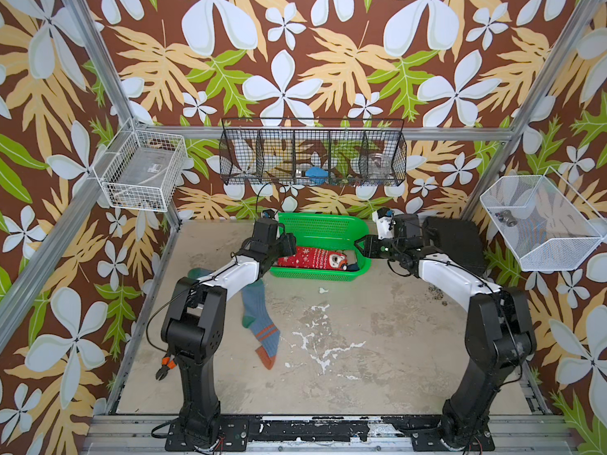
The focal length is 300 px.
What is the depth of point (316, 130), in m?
0.928
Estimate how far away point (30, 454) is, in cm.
59.5
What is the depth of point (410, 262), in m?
0.709
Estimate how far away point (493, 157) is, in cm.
103.4
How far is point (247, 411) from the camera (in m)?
0.797
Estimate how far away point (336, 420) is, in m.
0.785
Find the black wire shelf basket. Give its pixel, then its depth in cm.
(260, 151), 98.8 cm
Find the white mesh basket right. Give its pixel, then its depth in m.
(546, 224), 0.831 m
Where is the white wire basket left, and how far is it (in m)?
(139, 171), 0.862 m
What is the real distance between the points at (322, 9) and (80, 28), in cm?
58.3
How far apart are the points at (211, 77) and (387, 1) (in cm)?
48.1
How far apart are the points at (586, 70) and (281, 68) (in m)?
0.751
